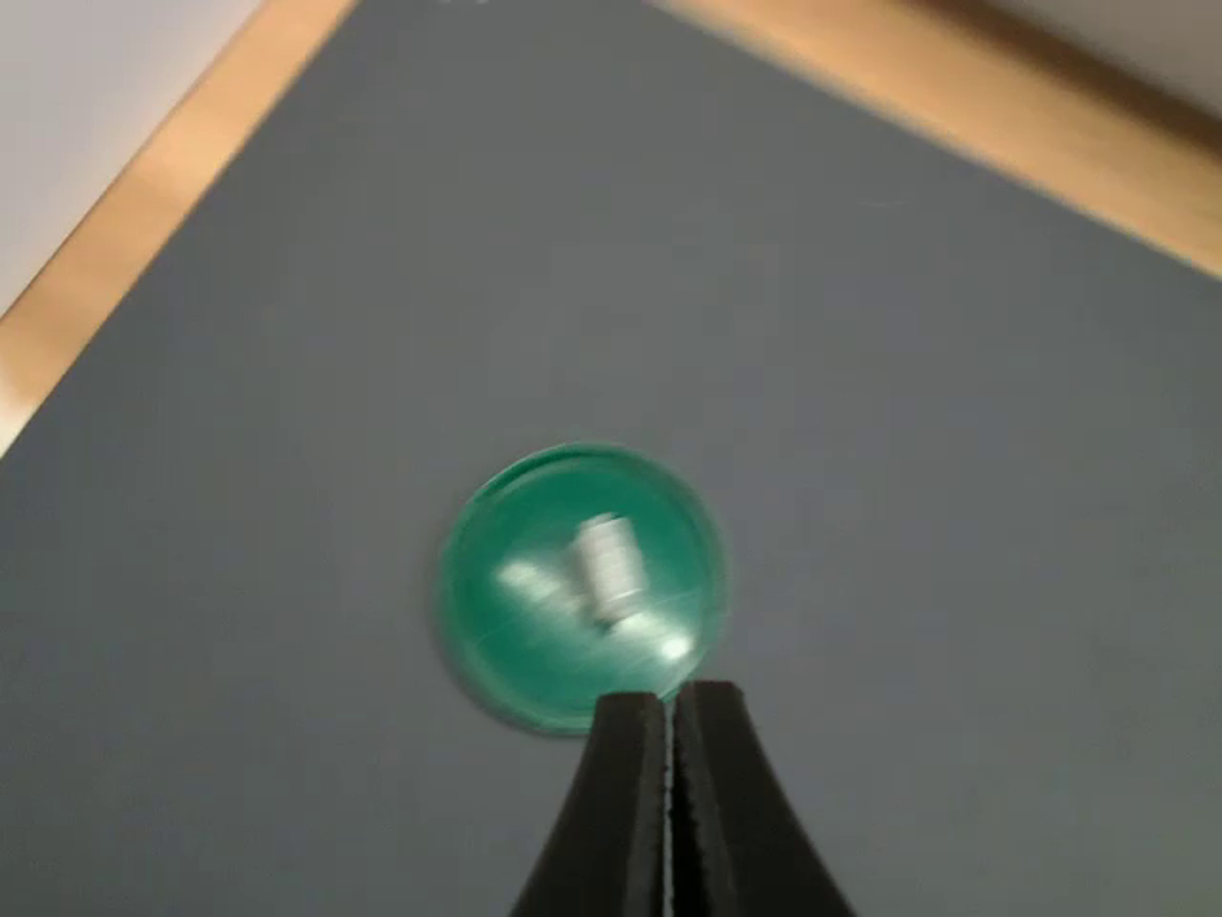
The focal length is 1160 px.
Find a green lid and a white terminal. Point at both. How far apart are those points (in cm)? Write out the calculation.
Green lid: pixel (537, 639), depth ≈ 35.5 cm
White terminal: pixel (613, 564), depth ≈ 36.7 cm
Difference across the image ≈ 3.2 cm
Depth difference = 36.7 - 35.5 = 1.2 cm
Distance = sqrt(difference across the image^2 + depth difference^2) = sqrt(3.2^2 + 1.2^2) = 3.4 cm
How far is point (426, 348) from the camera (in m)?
0.388
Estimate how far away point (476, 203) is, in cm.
41.0
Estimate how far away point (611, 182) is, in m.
0.419
